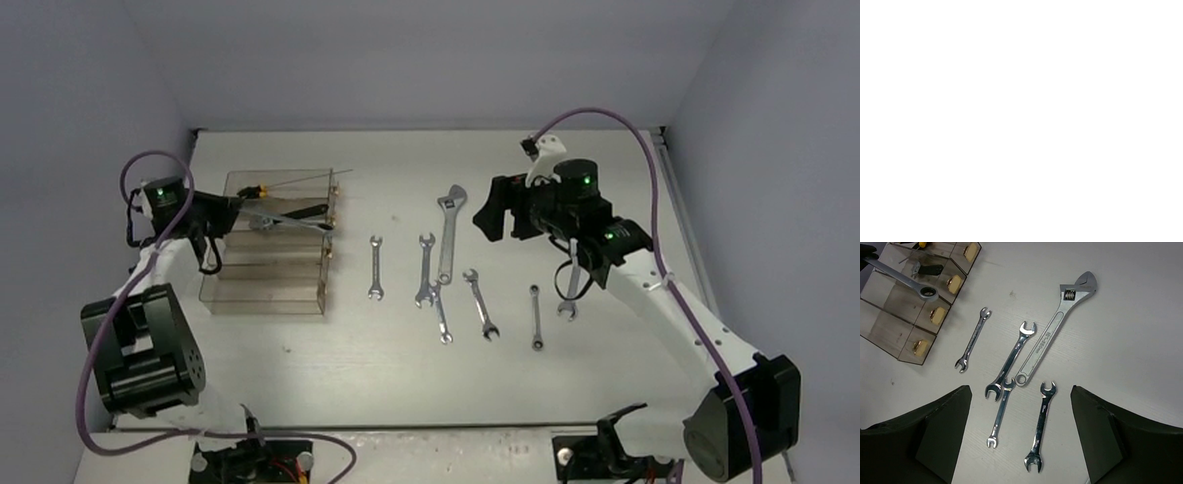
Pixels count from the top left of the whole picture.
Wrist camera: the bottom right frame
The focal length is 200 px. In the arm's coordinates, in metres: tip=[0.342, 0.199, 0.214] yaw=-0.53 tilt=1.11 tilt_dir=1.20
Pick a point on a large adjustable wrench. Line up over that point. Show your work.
Large adjustable wrench: at (1045, 340)
Spot straight below the gripper: (1058, 400)
Error right in the picture: about -0.018 m
Error up in the picture: about 0.110 m
Picture right, in the arm's axes = (cos(yaw), sin(yaw)) = (cos(-0.53), sin(-0.53)) = (0.863, -0.506)
Picture up, in the arm's axes = (-sin(yaw), cos(yaw)) = (0.506, 0.863)
Move = error right * picture right + error up * picture up = -0.018 * (0.863, -0.506) + 0.110 * (0.506, 0.863) = (0.040, 0.104) m
Goal = tip + move = (0.342, 0.199) + (0.040, 0.104) = (0.382, 0.303) m
Distance to move = sqrt(0.040^2 + 0.104^2) = 0.111 m
Lined up before moving (within 0.02 m)? 0.111 >= 0.02, so no
